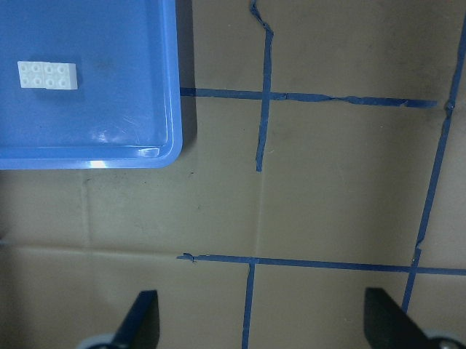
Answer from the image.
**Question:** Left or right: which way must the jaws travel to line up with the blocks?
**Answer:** left

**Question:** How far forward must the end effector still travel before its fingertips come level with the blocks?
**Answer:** 272 millimetres

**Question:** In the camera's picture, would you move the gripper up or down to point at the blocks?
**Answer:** up

